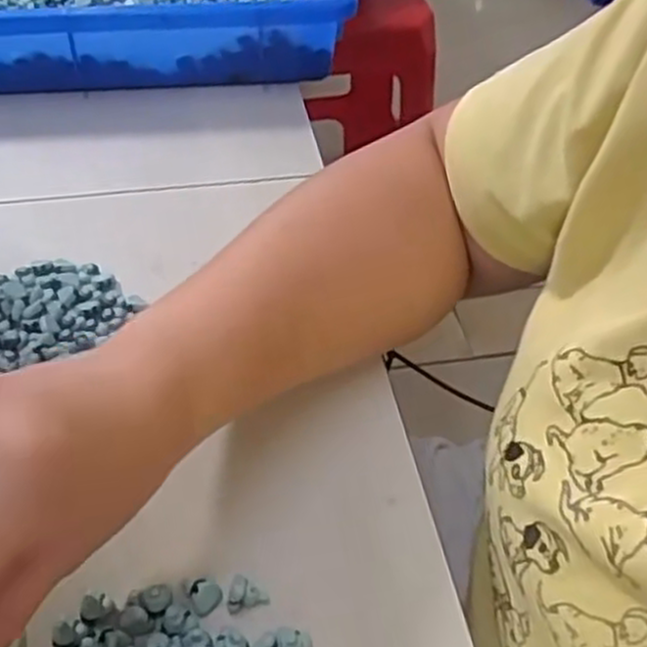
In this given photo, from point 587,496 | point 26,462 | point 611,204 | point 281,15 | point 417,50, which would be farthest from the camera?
point 417,50

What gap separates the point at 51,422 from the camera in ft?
0.663

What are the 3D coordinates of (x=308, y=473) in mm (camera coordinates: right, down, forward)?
(-7, 60, 316)

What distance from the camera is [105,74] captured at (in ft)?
1.690

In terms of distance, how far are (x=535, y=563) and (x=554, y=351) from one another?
7.5 cm

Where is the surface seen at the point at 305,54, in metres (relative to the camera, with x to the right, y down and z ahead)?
(-0.013, -0.181, 0.515)

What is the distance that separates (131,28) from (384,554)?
1.169 feet

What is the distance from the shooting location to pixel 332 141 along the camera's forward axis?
1784 mm

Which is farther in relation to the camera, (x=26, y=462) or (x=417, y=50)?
(x=417, y=50)

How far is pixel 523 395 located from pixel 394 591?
8.8 cm

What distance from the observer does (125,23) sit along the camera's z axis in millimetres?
473

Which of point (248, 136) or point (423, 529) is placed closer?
point (423, 529)

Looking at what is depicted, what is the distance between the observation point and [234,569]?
292 mm

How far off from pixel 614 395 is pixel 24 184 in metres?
0.341

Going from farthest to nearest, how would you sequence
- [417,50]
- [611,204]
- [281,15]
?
[417,50] → [281,15] → [611,204]

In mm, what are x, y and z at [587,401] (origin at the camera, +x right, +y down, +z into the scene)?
(87, 26, 273)

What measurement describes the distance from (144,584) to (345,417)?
0.106 m

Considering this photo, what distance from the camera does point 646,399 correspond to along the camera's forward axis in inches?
10.13

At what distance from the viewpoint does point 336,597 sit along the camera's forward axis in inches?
11.43

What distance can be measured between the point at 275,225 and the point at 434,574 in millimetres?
152

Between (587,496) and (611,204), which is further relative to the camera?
(611,204)

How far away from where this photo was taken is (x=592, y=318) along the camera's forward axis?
11.36 inches

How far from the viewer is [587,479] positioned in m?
0.265
